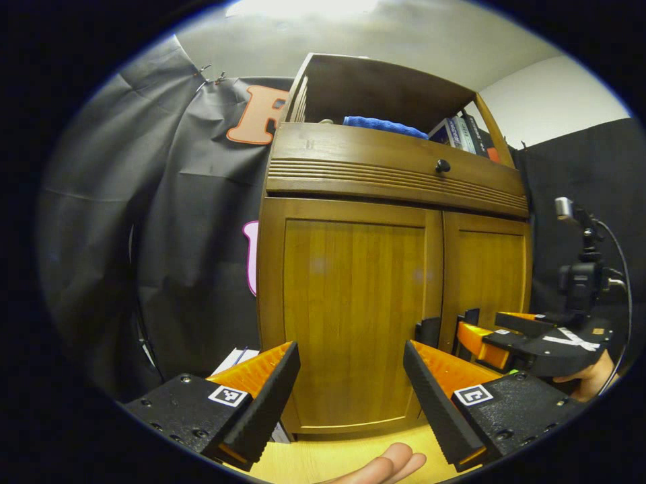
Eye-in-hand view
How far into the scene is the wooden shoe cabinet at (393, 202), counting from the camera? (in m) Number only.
0.299
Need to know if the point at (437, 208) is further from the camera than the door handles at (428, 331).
Yes.
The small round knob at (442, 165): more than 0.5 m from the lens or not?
No.
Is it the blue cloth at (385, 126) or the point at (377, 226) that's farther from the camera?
blue cloth at (385, 126)
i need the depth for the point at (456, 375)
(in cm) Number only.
7.8
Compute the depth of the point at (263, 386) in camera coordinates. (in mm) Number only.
85
